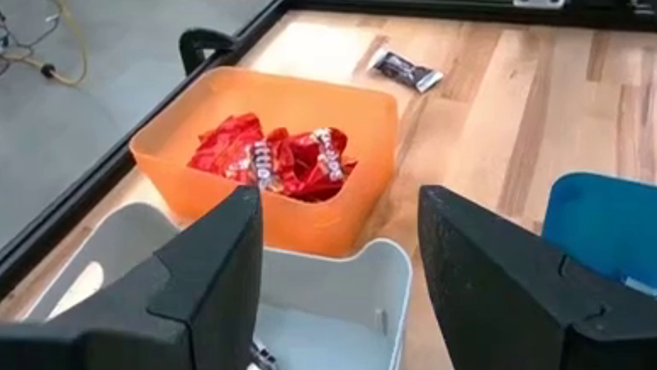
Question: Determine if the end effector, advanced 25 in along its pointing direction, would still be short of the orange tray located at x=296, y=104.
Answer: No.

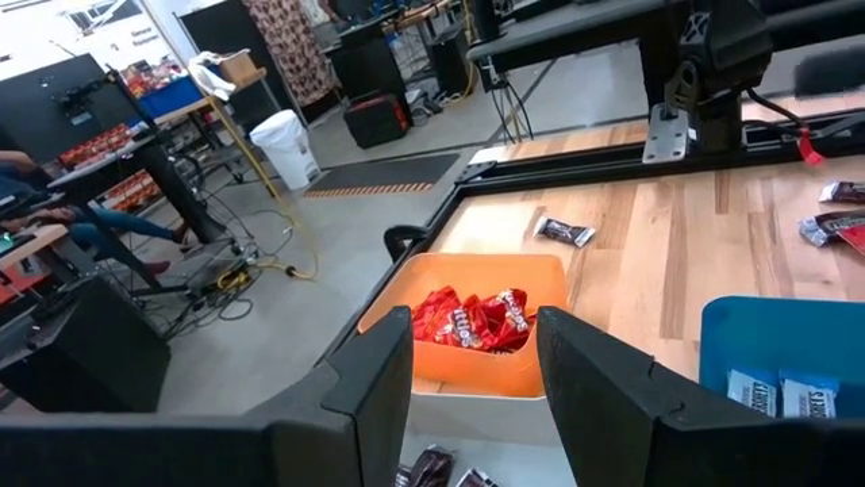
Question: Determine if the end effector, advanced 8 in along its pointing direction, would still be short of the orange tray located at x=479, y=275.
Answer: Yes.

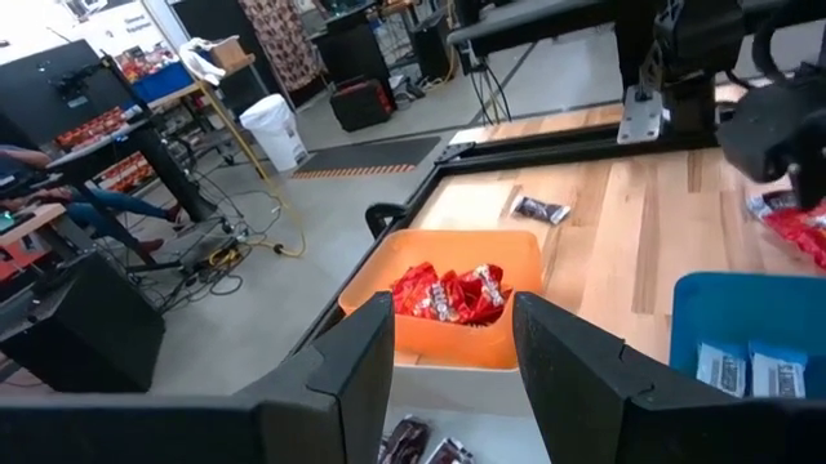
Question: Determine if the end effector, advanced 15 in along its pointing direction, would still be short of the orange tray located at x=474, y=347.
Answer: No.

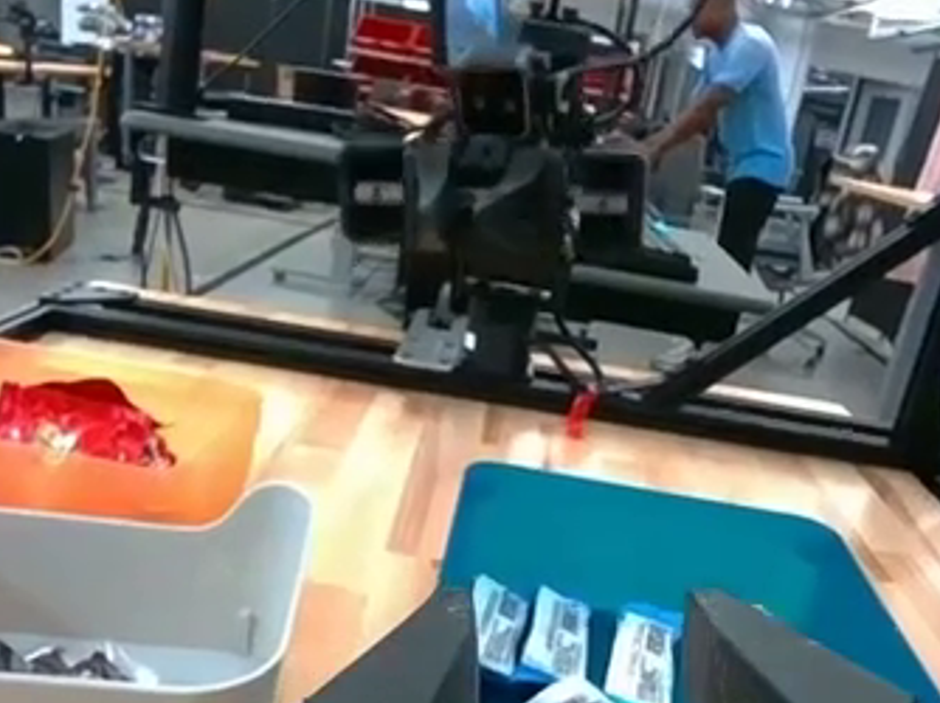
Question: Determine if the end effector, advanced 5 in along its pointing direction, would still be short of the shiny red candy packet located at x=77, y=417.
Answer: Yes.

